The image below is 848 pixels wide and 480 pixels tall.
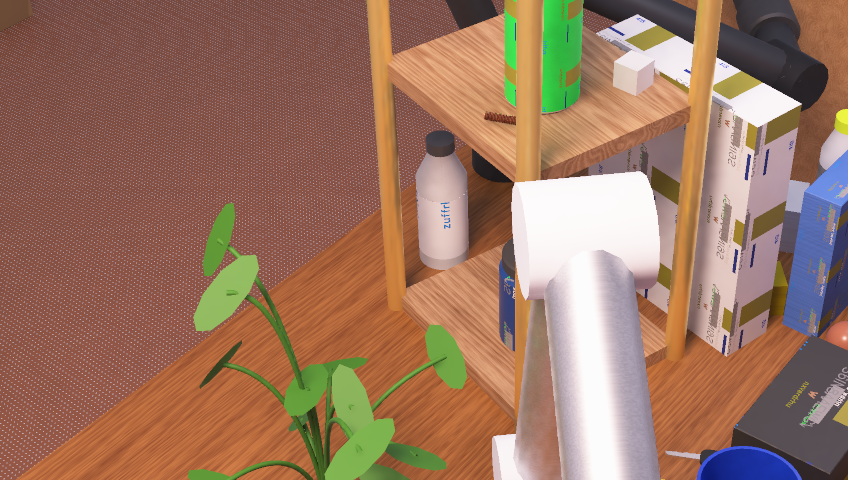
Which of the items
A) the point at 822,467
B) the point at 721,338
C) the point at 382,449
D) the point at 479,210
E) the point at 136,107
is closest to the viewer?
the point at 382,449

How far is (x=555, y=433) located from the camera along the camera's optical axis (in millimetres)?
942

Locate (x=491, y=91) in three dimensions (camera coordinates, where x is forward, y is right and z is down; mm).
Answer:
(1253, 60, -132)

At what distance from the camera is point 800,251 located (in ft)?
4.53

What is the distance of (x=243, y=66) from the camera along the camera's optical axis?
346.9 cm

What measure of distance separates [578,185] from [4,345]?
2.15 m

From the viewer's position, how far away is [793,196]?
152.0 cm

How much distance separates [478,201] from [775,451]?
51.4 centimetres

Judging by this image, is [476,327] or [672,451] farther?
[476,327]

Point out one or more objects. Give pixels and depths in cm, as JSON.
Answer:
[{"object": "bottle", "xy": [442, 204], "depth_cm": 147.7}]

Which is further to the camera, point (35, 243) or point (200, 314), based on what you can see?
point (35, 243)

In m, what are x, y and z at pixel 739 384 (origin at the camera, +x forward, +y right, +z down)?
(1.381, 0.309, 0.142)

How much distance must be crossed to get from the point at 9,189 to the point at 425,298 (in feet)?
6.17

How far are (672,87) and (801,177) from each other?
744 mm

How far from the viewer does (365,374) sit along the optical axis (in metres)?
1.41

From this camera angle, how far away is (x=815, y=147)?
1886 millimetres

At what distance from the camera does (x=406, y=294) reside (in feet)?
4.85

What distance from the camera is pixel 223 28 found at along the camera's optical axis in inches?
142.36
